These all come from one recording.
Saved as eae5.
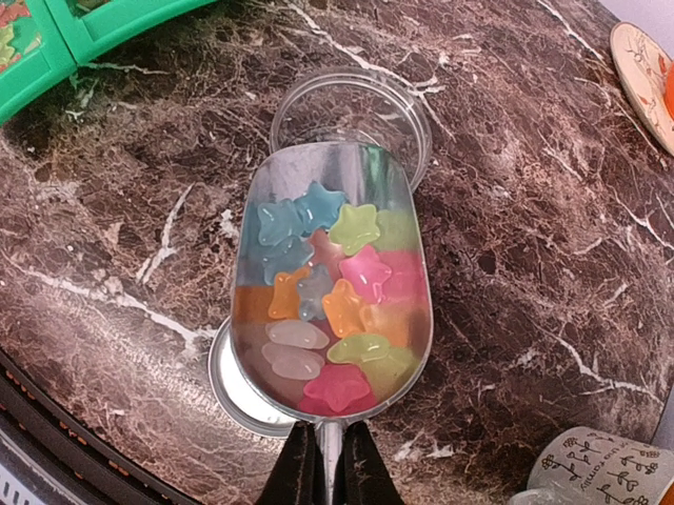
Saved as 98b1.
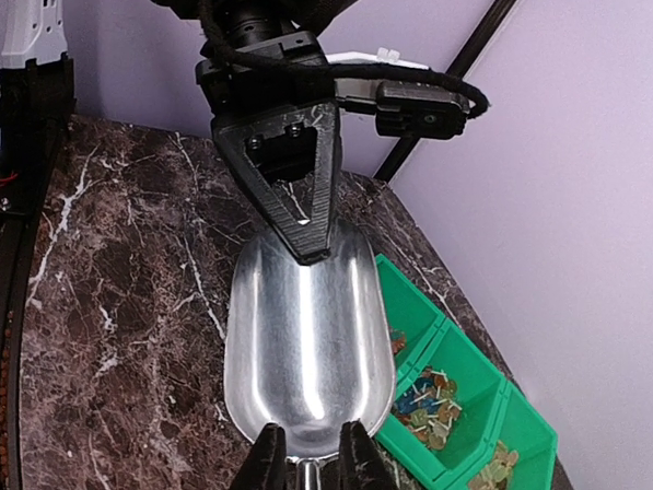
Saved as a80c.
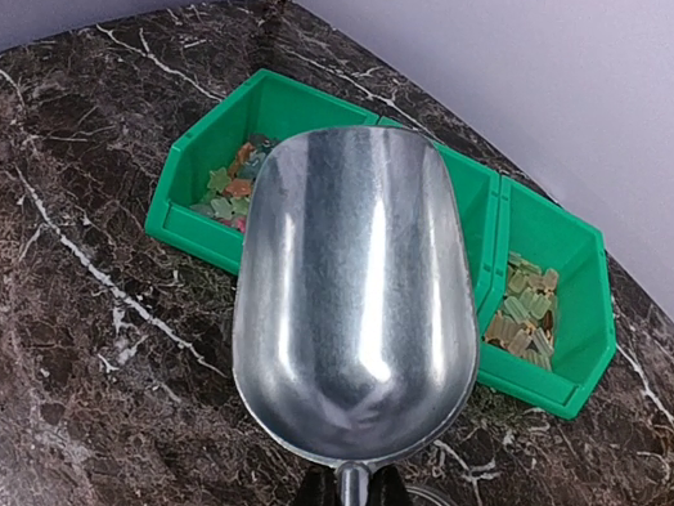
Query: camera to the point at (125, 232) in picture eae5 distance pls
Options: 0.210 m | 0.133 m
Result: 0.210 m
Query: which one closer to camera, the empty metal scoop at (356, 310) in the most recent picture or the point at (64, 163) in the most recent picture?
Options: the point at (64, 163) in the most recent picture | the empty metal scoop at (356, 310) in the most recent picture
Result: the empty metal scoop at (356, 310) in the most recent picture
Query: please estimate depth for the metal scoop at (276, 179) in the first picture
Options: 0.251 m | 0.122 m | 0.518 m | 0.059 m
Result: 0.122 m
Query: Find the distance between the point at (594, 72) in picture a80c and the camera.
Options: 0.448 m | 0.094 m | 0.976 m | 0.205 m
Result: 0.448 m
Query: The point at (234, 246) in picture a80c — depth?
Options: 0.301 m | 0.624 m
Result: 0.301 m
